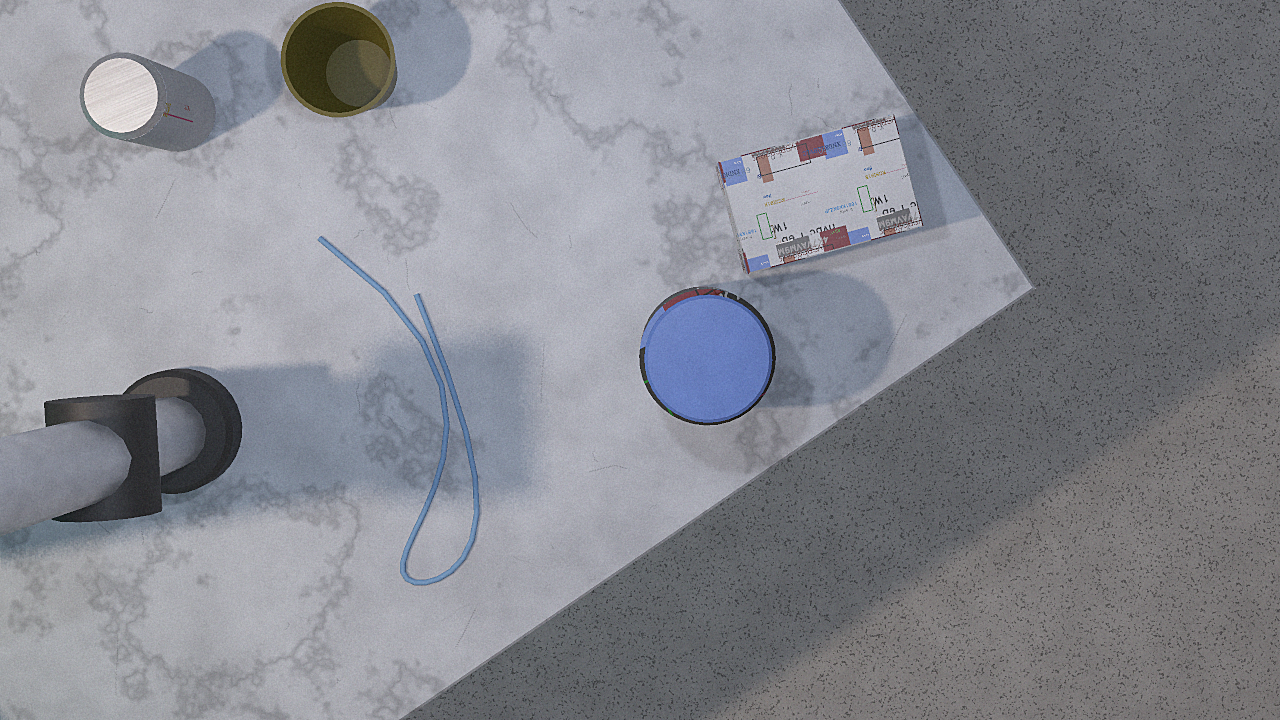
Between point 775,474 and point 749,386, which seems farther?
point 775,474

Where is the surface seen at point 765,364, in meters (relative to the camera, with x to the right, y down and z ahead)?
(0.077, 0.003, 1.113)

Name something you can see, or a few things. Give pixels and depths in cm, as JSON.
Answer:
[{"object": "box", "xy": [819, 194], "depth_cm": 117.4}, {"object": "cup", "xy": [339, 60], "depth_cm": 123.6}]

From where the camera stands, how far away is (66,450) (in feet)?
3.196

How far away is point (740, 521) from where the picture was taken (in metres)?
2.172

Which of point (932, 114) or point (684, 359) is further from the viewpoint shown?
point (932, 114)

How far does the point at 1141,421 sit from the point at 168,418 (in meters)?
1.349

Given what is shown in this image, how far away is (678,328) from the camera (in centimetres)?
111.3

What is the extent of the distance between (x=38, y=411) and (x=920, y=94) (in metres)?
1.209

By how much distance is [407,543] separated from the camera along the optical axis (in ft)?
4.115

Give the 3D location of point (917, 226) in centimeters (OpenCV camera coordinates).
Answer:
(17.9, -8.6, 117.5)

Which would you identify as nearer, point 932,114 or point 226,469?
point 226,469

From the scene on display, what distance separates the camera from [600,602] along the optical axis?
2.179 metres

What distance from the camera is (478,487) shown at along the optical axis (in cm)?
125.4

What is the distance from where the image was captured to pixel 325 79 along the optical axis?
1.234 meters

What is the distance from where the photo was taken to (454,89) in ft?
4.070

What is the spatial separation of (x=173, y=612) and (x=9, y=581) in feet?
0.379

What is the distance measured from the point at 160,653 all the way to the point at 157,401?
19.6 centimetres
